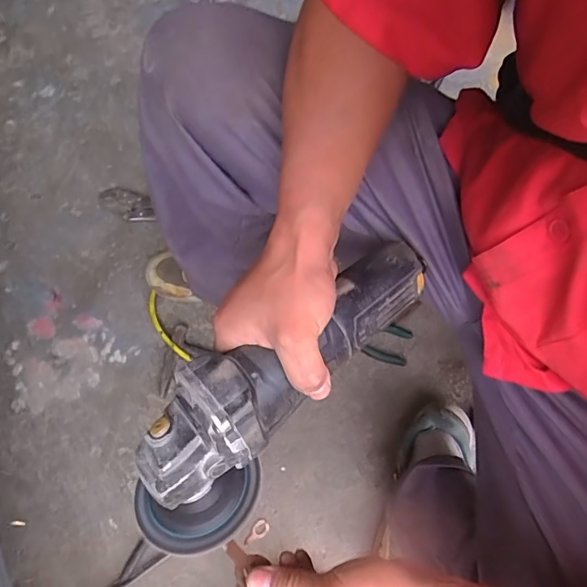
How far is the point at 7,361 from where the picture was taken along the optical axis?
0.779 metres

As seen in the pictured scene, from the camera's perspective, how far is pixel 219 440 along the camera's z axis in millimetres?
286

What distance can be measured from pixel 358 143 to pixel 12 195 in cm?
79.7

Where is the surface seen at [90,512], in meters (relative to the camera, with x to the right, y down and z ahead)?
(-0.321, 0.346, 0.718)

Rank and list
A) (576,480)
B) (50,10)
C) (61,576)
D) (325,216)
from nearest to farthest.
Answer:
(325,216) → (576,480) → (61,576) → (50,10)

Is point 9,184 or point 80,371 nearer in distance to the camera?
point 80,371

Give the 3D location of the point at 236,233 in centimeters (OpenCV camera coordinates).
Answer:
(-6.5, -6.8, 51.8)

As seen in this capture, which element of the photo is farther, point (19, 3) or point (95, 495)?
point (19, 3)

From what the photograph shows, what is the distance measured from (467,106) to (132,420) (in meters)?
0.668

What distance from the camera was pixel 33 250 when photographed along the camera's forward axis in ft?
2.764

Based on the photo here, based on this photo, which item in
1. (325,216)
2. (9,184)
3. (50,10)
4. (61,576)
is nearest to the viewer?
(325,216)

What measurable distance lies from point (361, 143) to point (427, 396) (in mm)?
556

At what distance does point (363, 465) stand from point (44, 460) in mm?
509

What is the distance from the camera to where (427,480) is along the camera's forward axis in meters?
0.564

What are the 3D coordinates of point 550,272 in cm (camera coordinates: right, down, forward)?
(17.1, -1.4, 30.1)

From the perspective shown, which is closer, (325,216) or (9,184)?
(325,216)

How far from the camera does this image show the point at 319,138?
0.307 m

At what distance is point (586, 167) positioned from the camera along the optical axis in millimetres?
269

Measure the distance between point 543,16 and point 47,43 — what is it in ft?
3.362

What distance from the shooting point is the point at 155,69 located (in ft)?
1.138

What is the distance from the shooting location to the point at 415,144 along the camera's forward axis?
1.306 feet

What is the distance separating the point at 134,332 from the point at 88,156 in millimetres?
372

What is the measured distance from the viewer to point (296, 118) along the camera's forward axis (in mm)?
310
